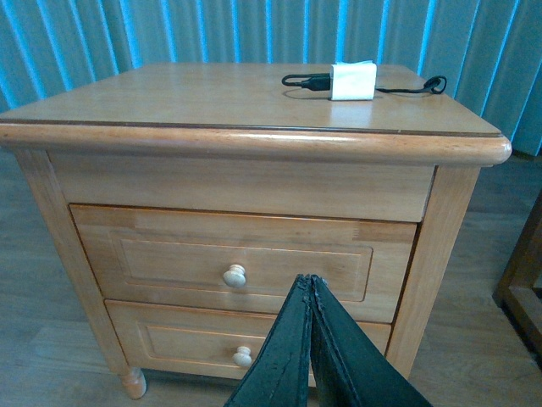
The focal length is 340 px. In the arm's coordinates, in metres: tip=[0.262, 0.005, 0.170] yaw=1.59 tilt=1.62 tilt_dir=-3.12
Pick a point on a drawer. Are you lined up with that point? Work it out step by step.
Drawer: at (241, 259)
Spot straight below the gripper: below the image
Error right in the image ≈ -0.047 m
Error up in the image ≈ 0.228 m
Image right, in the arm's axes = (cos(yaw), sin(yaw)) = (cos(1.59), sin(1.59)) = (-0.019, 1.000)
Image up, in the arm's axes = (-sin(yaw), cos(yaw)) = (-1.000, -0.019)
Move = error right * image right + error up * image up = -0.047 * (-0.019, 1.000) + 0.228 * (-1.000, -0.019) = (-0.227, -0.051) m
New position = tip + move = (0.262, 0.005) + (-0.227, -0.051) = (0.035, -0.046) m
Length of the move = sqrt((-0.227)^2 + (-0.051)^2) = 0.233 m
Lined up (within 0.02 m)? 0.233 >= 0.02, so no
